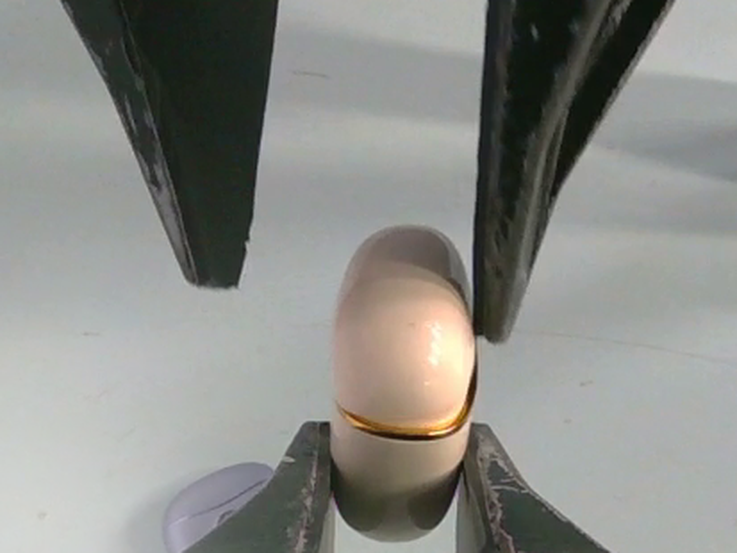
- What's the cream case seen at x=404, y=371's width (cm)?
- ~2.2 centimeters
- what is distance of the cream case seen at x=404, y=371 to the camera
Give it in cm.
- ~11.2 centimeters
